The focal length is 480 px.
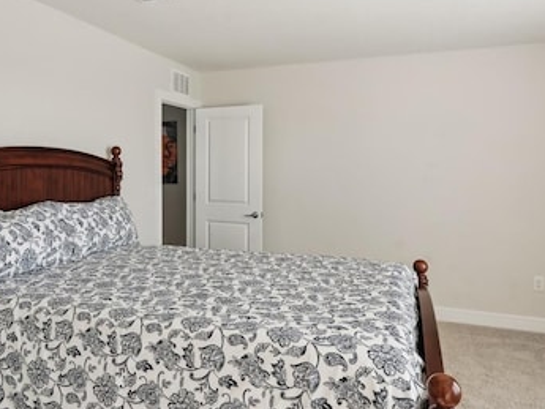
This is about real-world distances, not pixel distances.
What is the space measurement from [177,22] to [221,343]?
7.84 feet

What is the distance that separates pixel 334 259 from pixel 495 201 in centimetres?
215

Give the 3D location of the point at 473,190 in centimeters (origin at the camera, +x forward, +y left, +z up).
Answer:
(440, -170, 14)

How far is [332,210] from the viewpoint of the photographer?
4.74 m

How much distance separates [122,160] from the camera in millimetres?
3644

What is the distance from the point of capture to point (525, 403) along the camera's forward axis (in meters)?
3.05

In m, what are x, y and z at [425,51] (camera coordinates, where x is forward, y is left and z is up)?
(4.30, -1.31, 1.35)

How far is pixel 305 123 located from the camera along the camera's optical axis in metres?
4.74

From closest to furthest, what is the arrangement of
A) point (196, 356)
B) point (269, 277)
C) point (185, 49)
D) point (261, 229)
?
point (196, 356), point (269, 277), point (185, 49), point (261, 229)

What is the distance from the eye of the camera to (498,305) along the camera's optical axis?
445 centimetres

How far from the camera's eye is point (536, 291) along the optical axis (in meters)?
4.36

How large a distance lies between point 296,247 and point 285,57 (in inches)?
72.8

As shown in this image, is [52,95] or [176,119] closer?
[52,95]

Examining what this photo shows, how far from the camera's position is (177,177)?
5722 mm

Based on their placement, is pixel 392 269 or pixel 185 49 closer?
pixel 392 269

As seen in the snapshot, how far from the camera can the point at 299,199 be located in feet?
15.9

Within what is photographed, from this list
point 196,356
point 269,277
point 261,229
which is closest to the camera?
point 196,356

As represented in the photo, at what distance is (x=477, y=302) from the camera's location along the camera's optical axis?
449 centimetres

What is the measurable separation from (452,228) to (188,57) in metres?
2.80

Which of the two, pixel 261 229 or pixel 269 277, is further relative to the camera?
pixel 261 229

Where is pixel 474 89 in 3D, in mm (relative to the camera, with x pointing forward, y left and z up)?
(4305, -1705, 1005)

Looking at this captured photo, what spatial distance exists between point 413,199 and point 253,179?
1.47 meters

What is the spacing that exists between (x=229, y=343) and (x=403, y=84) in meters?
3.49
